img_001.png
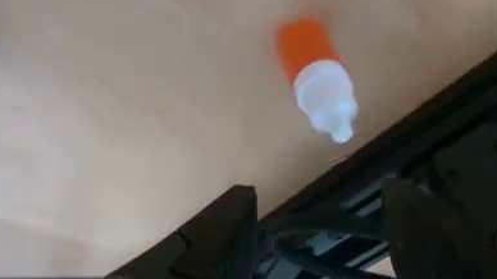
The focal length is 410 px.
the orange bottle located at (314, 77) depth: 0.128 metres.
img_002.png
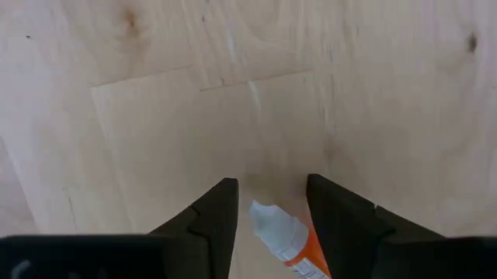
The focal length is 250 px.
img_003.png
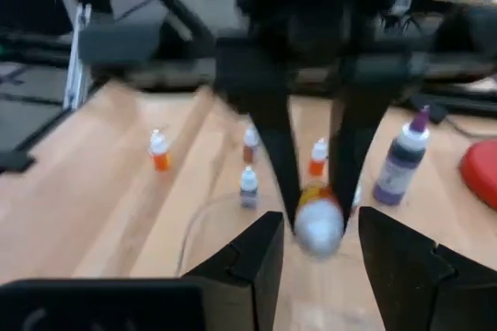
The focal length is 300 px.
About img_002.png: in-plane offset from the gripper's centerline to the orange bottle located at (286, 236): Right: 0.004 metres and down: 0.018 metres.
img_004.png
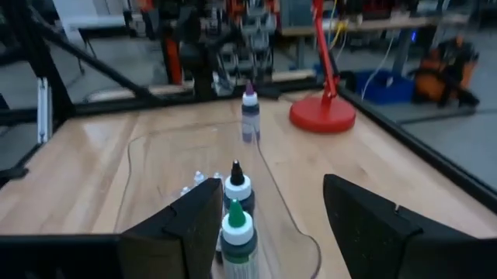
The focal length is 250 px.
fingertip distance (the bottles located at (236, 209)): 0.120 metres.
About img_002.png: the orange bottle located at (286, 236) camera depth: 0.103 metres.
